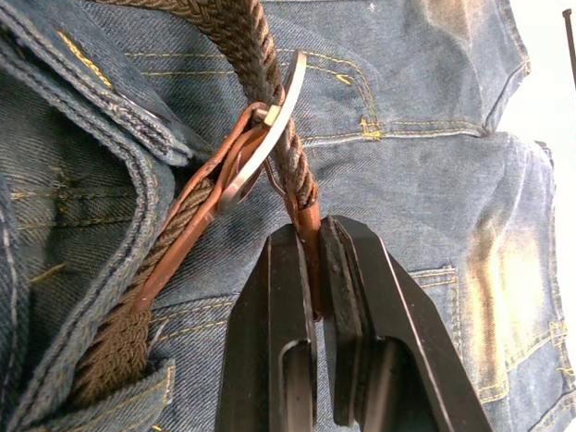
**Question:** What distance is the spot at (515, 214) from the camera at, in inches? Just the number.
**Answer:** 13

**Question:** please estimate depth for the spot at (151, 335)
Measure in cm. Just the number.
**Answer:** 12

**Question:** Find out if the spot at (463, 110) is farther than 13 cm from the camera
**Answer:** Yep

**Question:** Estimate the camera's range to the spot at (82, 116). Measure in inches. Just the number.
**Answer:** 3

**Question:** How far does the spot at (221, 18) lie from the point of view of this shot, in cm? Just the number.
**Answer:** 12

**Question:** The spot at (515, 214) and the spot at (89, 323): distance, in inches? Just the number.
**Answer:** 14

